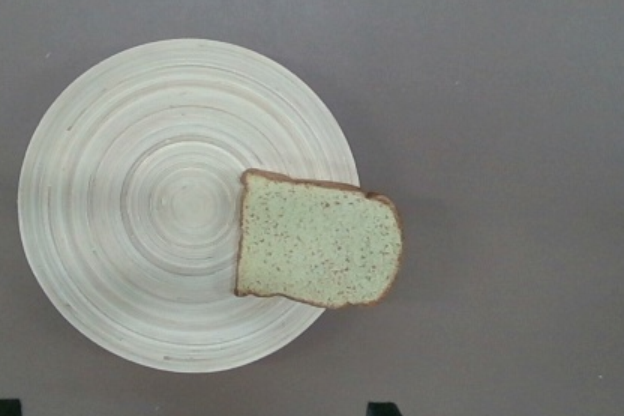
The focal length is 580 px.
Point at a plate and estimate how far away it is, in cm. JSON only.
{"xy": [140, 203], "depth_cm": 53.4}
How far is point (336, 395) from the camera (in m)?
0.590
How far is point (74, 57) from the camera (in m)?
0.513
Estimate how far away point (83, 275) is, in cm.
53.2
